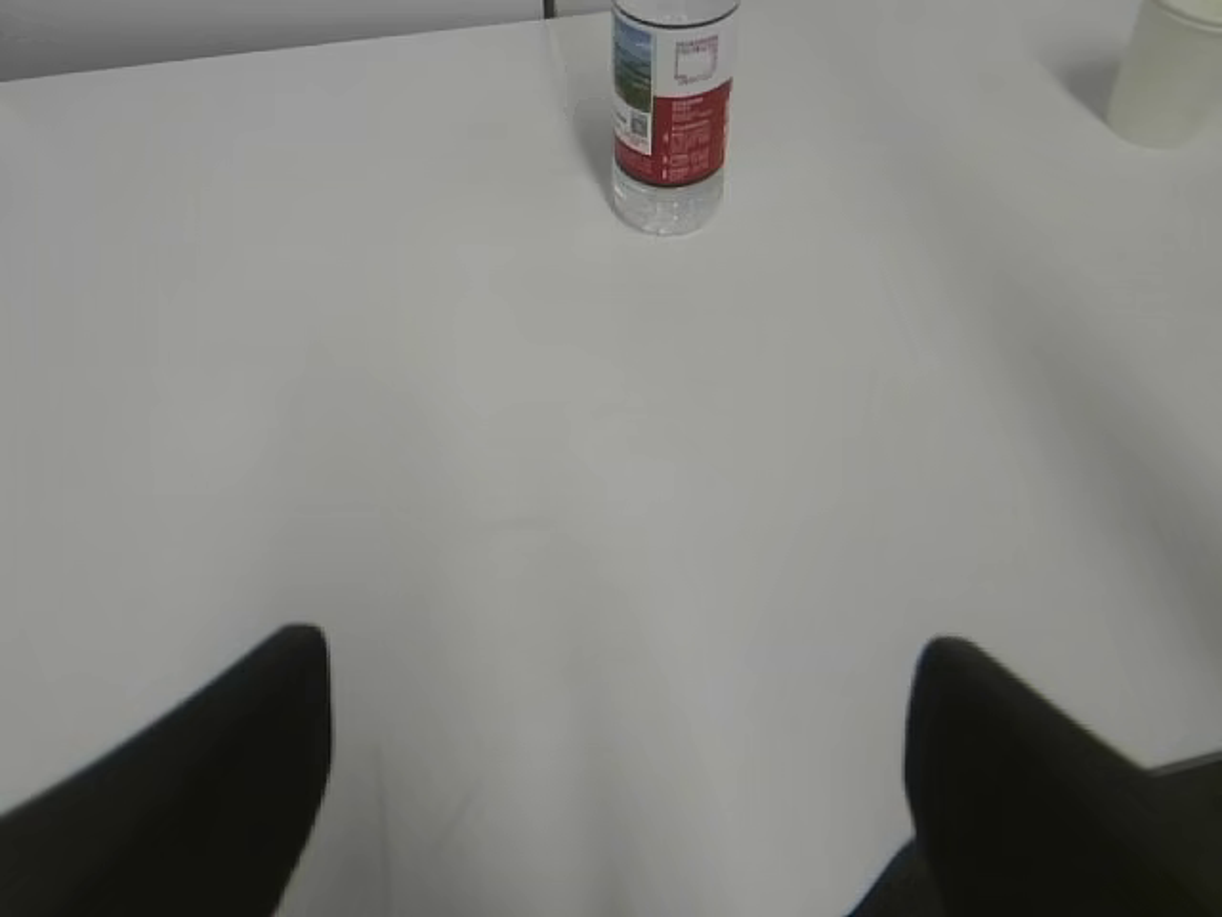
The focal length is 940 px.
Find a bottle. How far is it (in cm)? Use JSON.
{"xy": [676, 46], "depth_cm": 41.6}
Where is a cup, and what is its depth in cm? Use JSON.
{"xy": [1169, 85], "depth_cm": 52.0}
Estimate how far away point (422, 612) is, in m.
0.37
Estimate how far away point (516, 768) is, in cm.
32.7
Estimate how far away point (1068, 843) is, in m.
0.08
